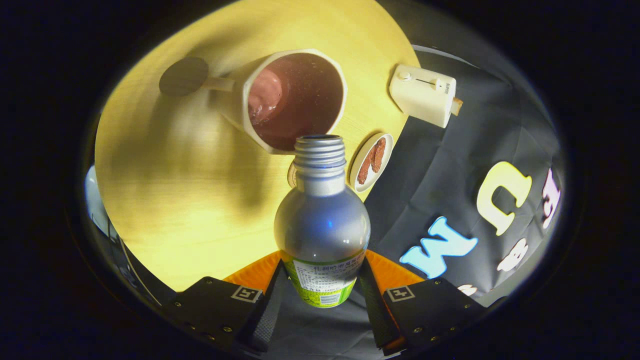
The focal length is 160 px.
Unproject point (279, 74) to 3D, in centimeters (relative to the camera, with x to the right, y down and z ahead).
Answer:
(-4.9, -14.3, 13.6)

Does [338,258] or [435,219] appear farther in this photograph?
[435,219]

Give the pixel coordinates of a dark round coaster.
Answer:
(183, 76)

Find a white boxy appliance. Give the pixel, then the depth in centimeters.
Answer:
[422,94], 27.6 centimeters

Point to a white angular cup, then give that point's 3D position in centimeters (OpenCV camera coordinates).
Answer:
[295,97], at (-3.1, -10.9, 15.0)

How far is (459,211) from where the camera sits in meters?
0.523

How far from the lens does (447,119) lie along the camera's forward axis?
1.139ft

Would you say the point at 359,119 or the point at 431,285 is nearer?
the point at 431,285

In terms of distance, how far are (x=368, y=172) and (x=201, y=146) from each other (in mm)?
445

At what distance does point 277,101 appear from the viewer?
16.8 cm

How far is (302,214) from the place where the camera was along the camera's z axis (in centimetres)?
8.5

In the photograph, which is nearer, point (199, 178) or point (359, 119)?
point (199, 178)

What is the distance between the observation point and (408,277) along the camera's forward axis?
8.3 cm

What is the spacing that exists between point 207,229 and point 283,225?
0.201m

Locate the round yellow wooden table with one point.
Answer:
(165, 190)

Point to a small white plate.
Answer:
(371,161)

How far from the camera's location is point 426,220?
61.6cm

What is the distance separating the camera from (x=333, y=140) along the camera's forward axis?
0.079 metres

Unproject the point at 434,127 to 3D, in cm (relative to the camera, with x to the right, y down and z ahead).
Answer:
(48.8, -30.0, 55.8)

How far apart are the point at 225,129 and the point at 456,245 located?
0.906 meters

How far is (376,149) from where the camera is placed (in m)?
0.434

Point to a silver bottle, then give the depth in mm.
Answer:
[322,225], 82 mm

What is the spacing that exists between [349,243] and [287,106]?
16.8 centimetres
